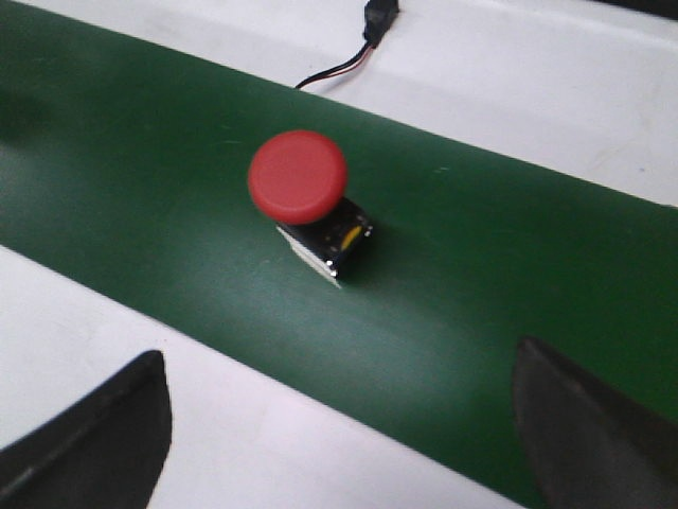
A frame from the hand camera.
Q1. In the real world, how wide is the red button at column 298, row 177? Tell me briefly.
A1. Close to 3.4 cm.

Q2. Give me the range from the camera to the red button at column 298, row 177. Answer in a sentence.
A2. I'd estimate 17.5 cm.

